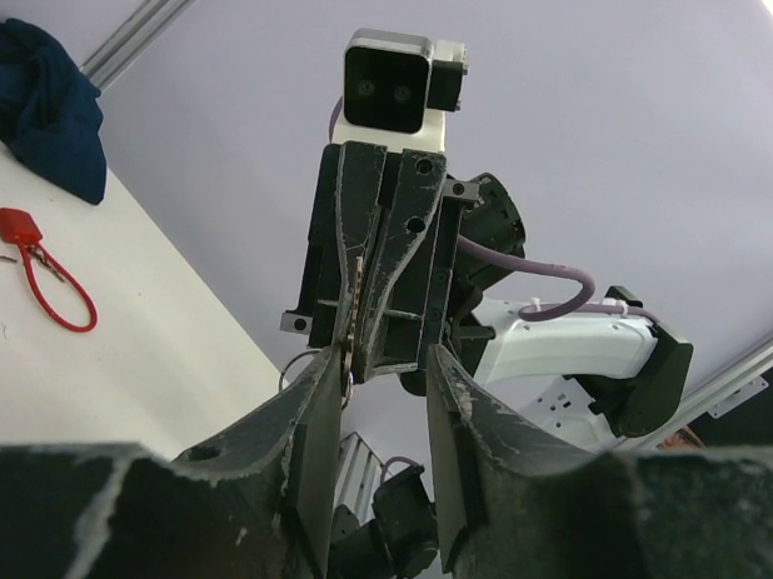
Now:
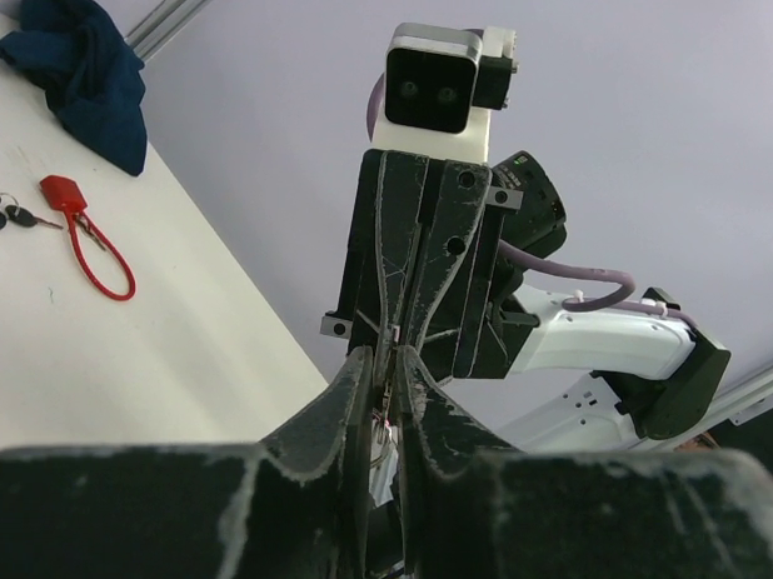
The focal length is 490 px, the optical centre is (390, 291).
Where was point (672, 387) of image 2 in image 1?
[641, 384]
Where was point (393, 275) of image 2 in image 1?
moved
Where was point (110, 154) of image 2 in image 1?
[68, 184]
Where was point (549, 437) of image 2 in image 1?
hidden
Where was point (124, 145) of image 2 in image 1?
[82, 174]
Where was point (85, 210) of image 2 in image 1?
[41, 242]
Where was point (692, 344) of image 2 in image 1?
[654, 340]
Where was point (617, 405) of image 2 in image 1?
[590, 406]
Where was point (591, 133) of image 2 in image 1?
[551, 138]
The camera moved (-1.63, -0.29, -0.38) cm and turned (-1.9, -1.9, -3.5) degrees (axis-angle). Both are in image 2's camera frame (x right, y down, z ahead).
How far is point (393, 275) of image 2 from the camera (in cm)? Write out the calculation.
Match in image 1: it moved, so can't triangulate
Depth ≈ 20.0 cm
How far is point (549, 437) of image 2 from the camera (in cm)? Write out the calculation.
Match in image 1: hidden, so can't triangulate
Depth ≈ 49.2 cm
